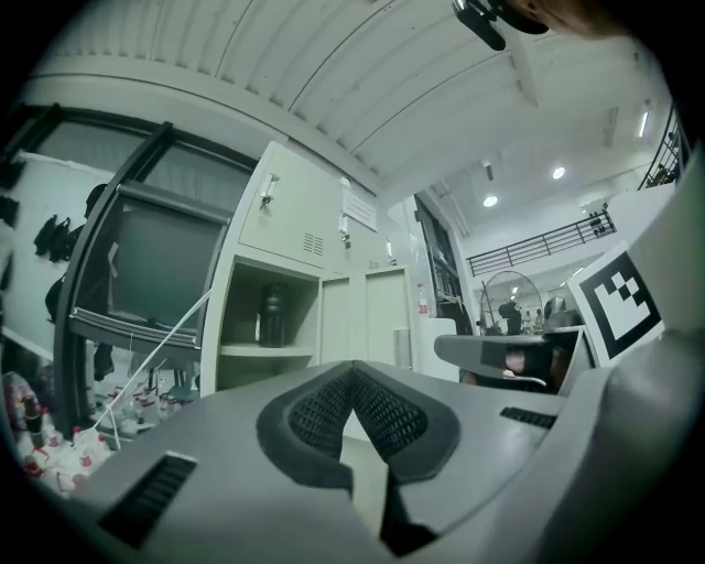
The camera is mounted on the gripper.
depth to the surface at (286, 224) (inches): 19
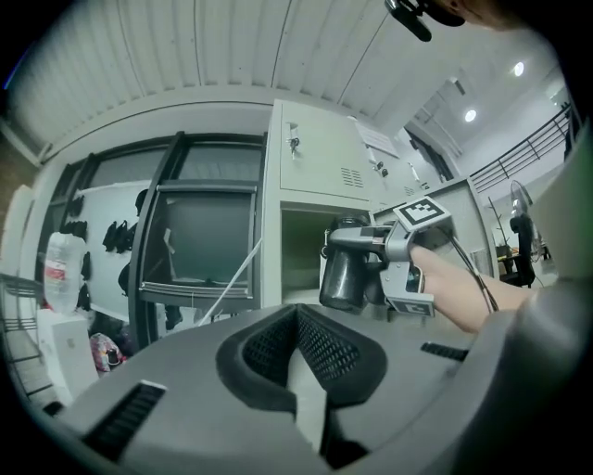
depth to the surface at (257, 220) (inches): 46
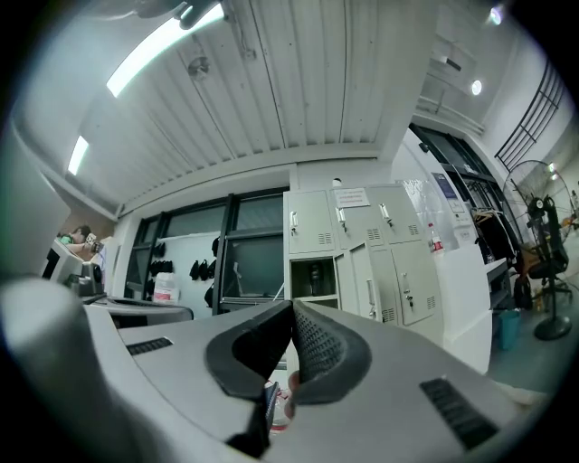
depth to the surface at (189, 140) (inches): 59
